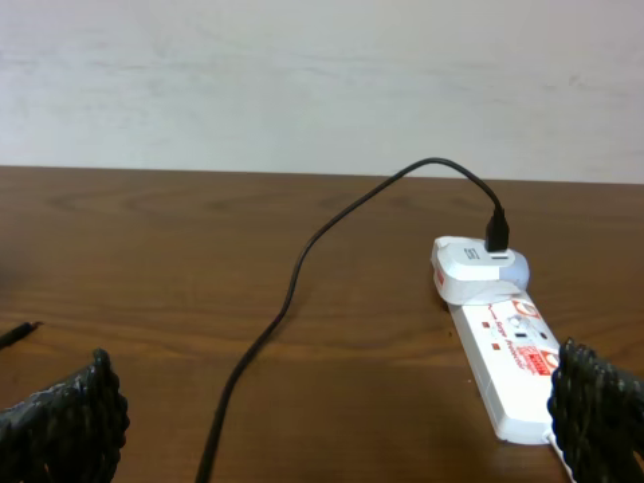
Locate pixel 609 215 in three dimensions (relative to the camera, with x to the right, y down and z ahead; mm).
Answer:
(353, -32, 523)

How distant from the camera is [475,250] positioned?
0.344 m

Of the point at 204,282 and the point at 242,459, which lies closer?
the point at 242,459

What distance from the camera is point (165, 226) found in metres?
0.489

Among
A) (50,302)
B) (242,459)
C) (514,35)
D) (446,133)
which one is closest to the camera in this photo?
(242,459)

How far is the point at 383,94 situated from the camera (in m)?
0.564

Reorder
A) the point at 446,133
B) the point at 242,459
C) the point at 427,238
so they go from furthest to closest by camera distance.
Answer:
the point at 446,133
the point at 427,238
the point at 242,459

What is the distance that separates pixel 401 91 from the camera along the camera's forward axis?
563 millimetres

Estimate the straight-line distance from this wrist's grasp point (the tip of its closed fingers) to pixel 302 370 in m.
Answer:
0.226

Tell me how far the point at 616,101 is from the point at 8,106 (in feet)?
2.640

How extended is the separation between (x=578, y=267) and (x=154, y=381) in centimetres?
39.8

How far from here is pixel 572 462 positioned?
83 millimetres

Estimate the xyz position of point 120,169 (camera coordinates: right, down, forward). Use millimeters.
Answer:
(-288, -103, 623)

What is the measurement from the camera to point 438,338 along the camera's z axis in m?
0.341

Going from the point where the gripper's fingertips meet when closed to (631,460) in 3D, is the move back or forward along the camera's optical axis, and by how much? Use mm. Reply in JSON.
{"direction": "back", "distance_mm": 27}

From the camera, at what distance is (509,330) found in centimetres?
31.0

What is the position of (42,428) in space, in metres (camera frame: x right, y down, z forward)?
(-0.047, 0.031, 0.073)

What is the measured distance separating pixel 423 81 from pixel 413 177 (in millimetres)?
130

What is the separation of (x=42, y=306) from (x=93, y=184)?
25.8 cm

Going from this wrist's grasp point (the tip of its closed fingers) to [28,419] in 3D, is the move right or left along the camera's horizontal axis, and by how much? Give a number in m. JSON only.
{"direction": "left", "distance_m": 0.050}

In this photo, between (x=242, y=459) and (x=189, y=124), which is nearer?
(x=242, y=459)

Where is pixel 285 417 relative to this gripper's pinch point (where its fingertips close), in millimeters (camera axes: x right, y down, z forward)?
(-25, 79, 184)

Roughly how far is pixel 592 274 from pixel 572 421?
399 millimetres

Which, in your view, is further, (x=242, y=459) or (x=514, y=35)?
(x=514, y=35)

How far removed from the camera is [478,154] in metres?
0.602

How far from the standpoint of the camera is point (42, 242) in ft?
1.506

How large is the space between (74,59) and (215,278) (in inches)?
14.46
